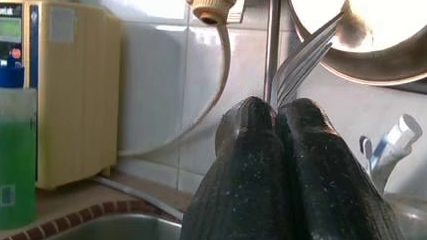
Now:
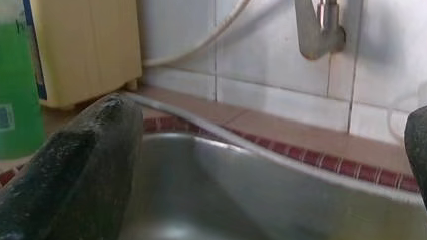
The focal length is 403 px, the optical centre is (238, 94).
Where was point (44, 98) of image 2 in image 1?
[36, 180]
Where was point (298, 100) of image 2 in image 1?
hidden
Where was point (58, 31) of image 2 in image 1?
[56, 126]
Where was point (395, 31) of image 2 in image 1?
hidden
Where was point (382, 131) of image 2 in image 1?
hidden
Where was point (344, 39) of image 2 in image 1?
hidden
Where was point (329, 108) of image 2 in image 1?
hidden
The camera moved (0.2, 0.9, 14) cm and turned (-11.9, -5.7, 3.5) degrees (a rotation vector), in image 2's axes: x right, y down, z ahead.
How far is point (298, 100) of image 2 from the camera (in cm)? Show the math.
Match in image 1: hidden, so can't triangulate
Estimated depth: about 49.4 cm
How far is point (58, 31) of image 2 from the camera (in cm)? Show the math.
Match in image 1: (56, 126)
Lens distortion: small
Without the rotation = (56, 126) rotated by (11.9, 5.7, -3.5) degrees = (102, 52)
Shift in x = 102 - 58 = 44 px
Pixels from centre = 102 - 238 = -136 px
Depth = (focal length * move right - pixels from centre * move ahead) / shift = (403 * 0.2 - (-136) * 14) / 44 = (80.6 - (-1904)) / 44 = 1984.6 / 44 = 45.1 cm
